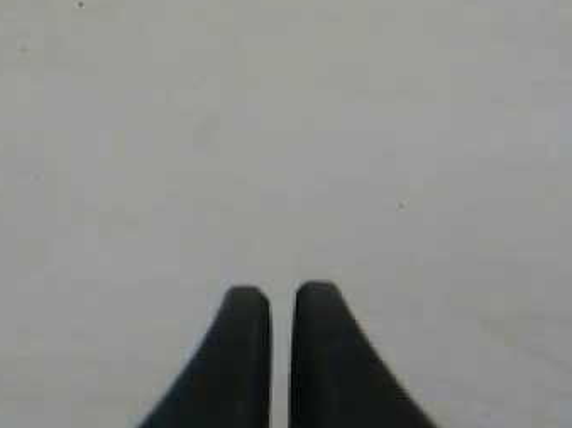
1. What's the distance from my viewpoint to the spot at (495, 371)?
24.8 centimetres
2. Where along the depth axis is the spot at (56, 357), counting from the camera?
28.1 centimetres
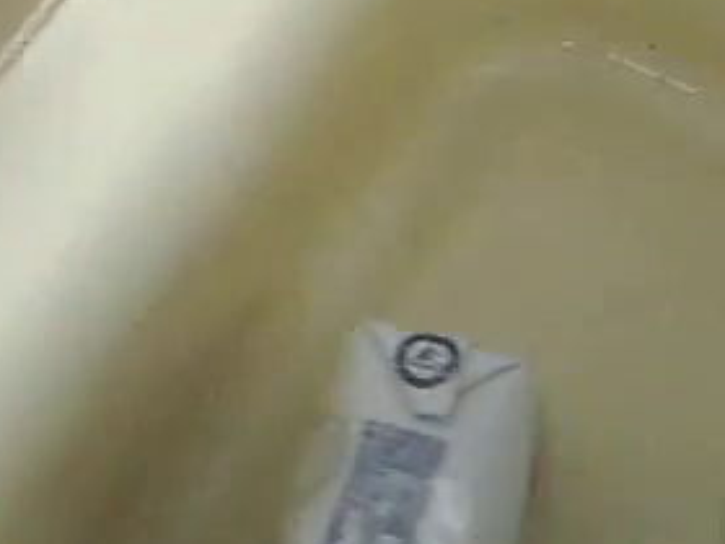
3. What's the distance from my viewpoint to the spot at (630, 395)?
31.2 centimetres
4. Where along the depth axis is the spot at (86, 395), counting from the camera?
27.0 centimetres
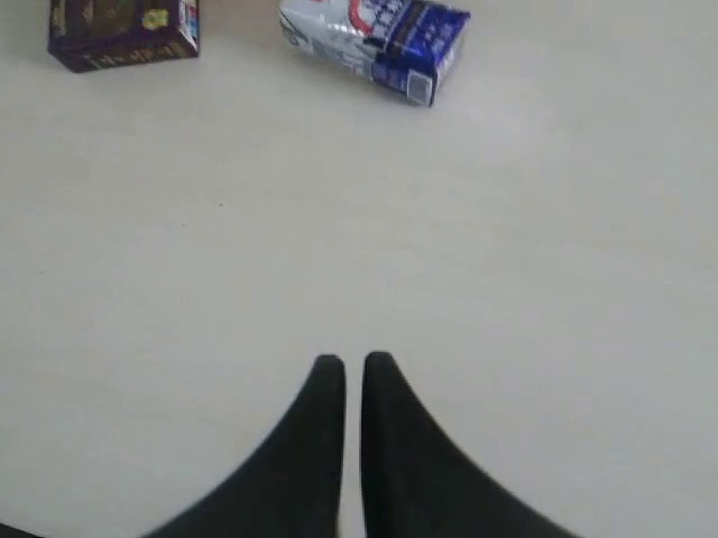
5. What's the distance from my viewpoint to the spot at (442, 359)?
31.8 centimetres
6. Where along the depth axis is the spot at (92, 336), counting from the camera?
34.0 centimetres
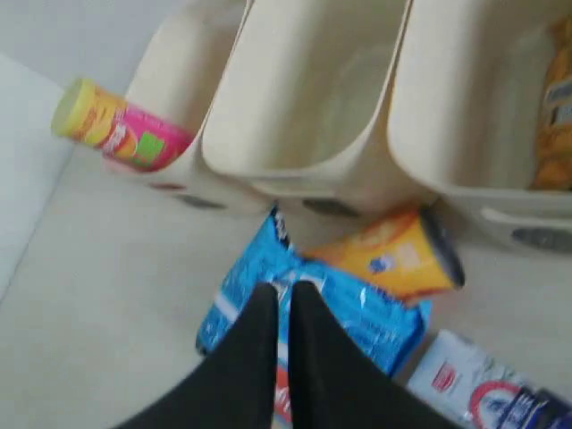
7. What's the distance from my viewpoint to the spot at (321, 252)?
36.9 centimetres
8. Where along the depth axis is the spot at (281, 278), counting from the camera?
31.0 centimetres
